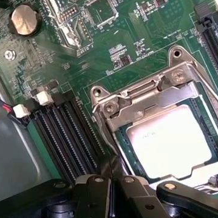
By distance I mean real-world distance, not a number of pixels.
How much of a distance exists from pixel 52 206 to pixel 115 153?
7.4 centimetres

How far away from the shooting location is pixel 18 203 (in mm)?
89

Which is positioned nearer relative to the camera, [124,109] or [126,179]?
[126,179]

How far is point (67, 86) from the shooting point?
0.543 ft

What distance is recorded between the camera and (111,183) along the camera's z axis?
115mm

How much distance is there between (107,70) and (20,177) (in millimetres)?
92

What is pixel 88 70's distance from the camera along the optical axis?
0.524 ft

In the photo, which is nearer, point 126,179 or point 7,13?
point 126,179

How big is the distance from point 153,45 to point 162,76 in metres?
0.020

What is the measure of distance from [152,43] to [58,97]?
6.7 cm

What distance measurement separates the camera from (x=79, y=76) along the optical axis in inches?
6.38

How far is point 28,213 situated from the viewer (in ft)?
0.290

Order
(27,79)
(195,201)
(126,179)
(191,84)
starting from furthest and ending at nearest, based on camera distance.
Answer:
(27,79), (191,84), (126,179), (195,201)

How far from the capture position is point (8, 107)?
16.4 centimetres

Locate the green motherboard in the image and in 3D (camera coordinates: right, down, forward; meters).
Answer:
(139,33), at (0.019, -0.047, 0.148)

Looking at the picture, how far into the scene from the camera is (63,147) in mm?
172

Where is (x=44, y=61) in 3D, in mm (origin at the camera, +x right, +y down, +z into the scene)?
(-45, -33, 164)

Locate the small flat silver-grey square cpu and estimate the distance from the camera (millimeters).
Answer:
(171, 142), 152 millimeters

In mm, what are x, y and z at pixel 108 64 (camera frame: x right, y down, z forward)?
(-1, -29, 156)
